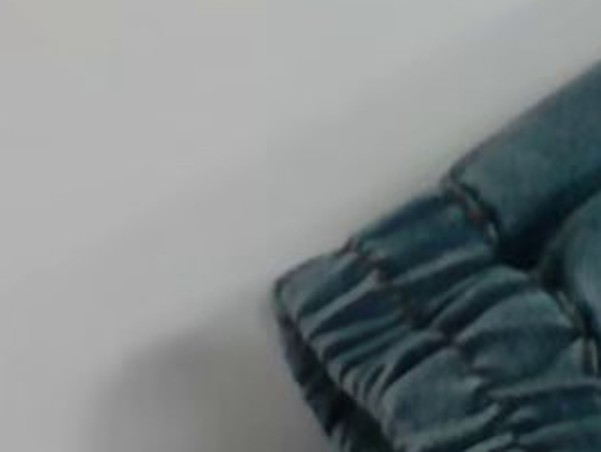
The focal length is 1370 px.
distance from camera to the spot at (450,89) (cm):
31.4
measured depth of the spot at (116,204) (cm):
30.2
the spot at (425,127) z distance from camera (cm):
30.9
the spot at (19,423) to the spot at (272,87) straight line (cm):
9.5
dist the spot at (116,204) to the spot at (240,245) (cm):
2.9
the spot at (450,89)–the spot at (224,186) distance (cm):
5.7
